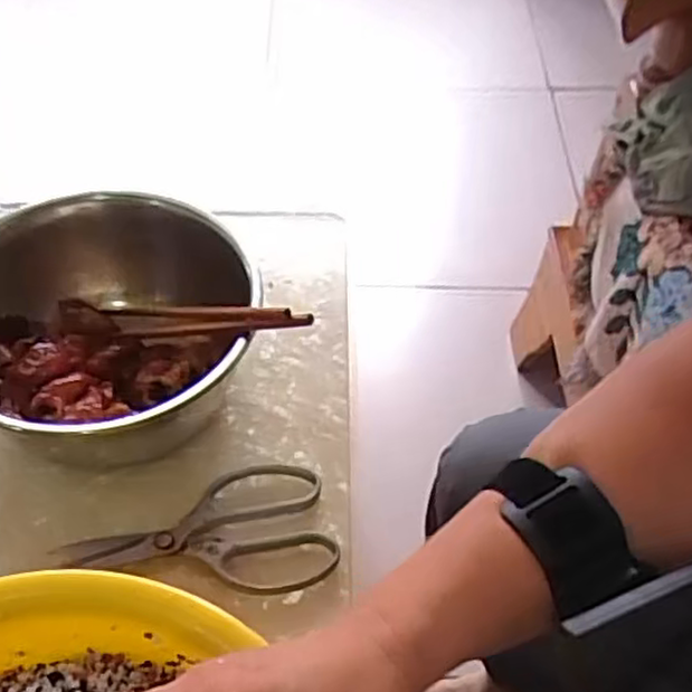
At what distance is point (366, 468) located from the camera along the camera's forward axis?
58.04 inches

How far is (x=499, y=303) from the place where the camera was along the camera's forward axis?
1439 mm

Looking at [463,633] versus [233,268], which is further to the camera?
[233,268]

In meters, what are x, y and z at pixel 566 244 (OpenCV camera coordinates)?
(0.295, -0.127, 1.161)

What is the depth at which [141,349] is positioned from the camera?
0.643 m

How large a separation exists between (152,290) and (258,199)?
7.091 ft

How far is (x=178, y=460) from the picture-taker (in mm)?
592

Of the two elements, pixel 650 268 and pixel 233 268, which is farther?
pixel 650 268

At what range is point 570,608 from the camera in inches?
12.22

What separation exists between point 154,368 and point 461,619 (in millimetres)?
381

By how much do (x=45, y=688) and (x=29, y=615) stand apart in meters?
0.041

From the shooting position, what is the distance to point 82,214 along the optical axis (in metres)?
0.658

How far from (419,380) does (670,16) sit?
27.80 inches

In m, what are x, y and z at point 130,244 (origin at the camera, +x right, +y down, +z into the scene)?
(-0.189, -0.085, 0.683)

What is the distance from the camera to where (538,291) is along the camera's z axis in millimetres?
1208

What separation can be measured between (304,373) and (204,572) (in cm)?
20.9

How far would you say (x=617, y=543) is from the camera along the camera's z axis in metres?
0.314

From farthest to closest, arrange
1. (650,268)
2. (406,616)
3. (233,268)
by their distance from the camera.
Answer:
(650,268), (233,268), (406,616)

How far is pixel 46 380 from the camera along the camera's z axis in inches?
22.52

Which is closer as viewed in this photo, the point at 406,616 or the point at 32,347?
the point at 406,616

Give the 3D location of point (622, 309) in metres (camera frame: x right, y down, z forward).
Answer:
(0.287, -0.030, 0.891)

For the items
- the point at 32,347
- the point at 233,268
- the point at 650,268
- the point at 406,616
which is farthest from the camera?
the point at 650,268

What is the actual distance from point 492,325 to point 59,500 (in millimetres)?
1015
